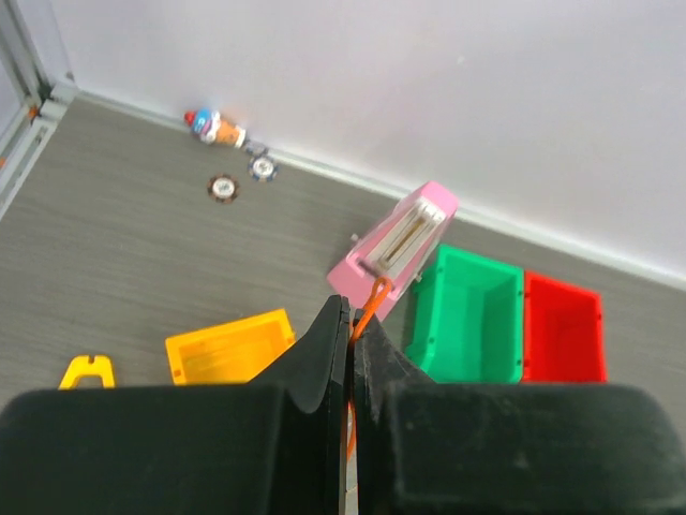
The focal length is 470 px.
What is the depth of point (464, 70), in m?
0.500
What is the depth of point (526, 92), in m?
0.514
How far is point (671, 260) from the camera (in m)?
0.767
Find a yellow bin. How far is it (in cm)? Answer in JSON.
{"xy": [223, 353], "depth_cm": 52.0}
